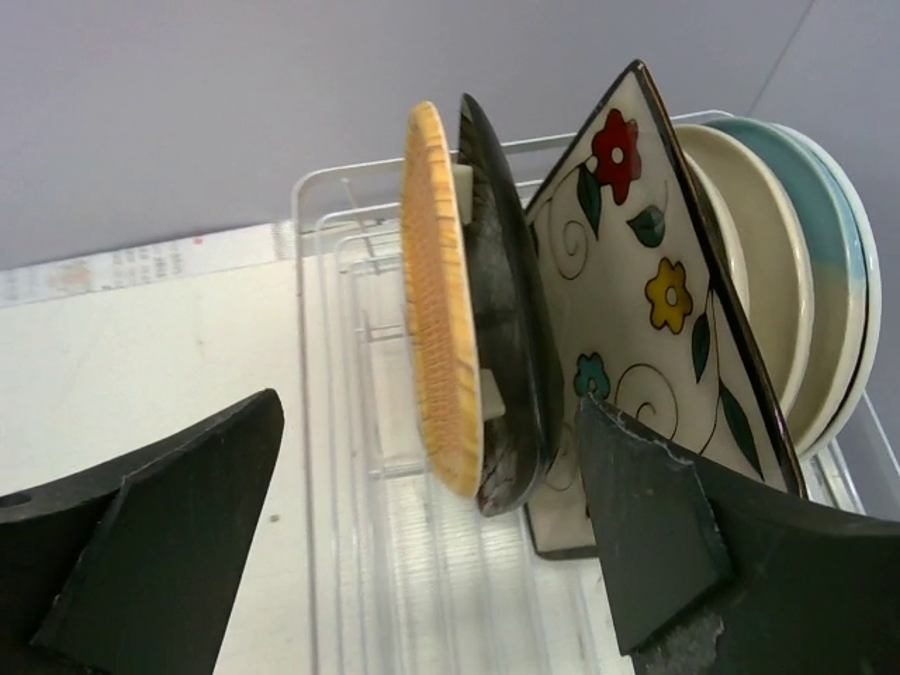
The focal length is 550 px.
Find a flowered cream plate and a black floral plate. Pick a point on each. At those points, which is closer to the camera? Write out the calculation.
Flowered cream plate: pixel (651, 331), depth ≈ 25.8 cm
Black floral plate: pixel (513, 336), depth ≈ 23.0 cm
Comparison: 23.0 < 25.8
Answer: black floral plate
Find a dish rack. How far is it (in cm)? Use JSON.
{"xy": [429, 587], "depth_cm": 38.1}
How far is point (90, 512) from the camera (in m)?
0.07
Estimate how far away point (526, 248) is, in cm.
23.5
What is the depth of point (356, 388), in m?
0.44
